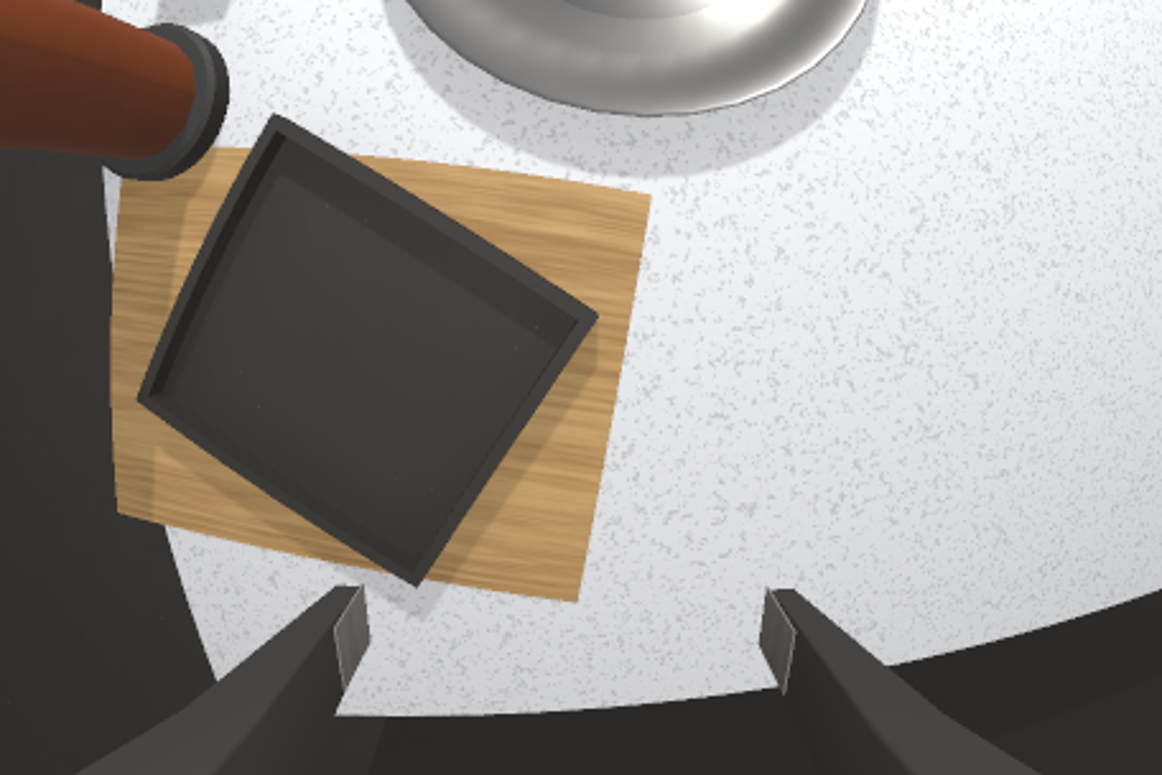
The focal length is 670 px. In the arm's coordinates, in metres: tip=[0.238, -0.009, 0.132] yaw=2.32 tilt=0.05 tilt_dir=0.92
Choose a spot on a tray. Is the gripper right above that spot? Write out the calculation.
Tray: pixel (358, 350)
Spot straight below the gripper: (563, 414)
Error right in the image ≈ -0.107 m
Error up in the image ≈ 0.034 m
Image right, in the arm's axes = (cos(yaw), sin(yaw)) = (cos(2.32), sin(2.32)) = (-0.681, 0.732)
Image up, in the arm's axes = (-sin(yaw), cos(yaw)) = (-0.732, -0.681)
Move = error right × image right + error up × image up = -0.107 × (-0.681, 0.732) + 0.034 × (-0.732, -0.681) = (0.048, -0.101) m
Target = tip + move = (0.238, -0.009) + (0.048, -0.101) = (0.286, -0.110) m
Length of the move = √(0.048² + (-0.101)²) = 0.112 m
Lined up (within 0.02 m)? 0.112 ≥ 0.02, so no
